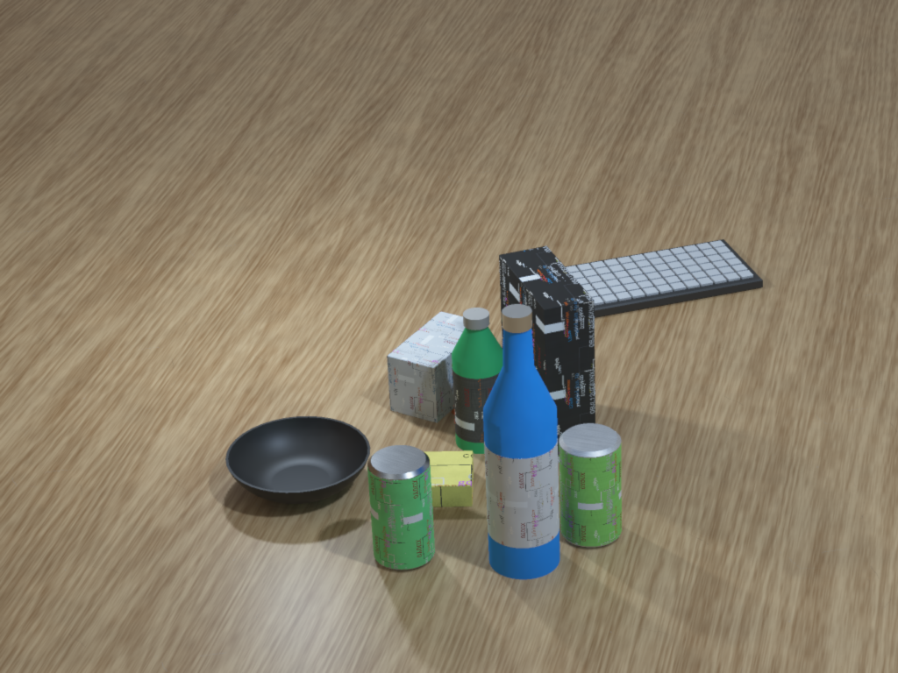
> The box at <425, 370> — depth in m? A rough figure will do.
2.5 metres.
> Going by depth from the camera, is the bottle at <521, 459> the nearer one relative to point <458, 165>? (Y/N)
Y.
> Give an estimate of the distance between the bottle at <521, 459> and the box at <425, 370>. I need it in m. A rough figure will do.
0.4 metres.
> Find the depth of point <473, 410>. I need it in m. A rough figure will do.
2.4 metres.
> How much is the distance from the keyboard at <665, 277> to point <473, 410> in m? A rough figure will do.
0.5 metres.
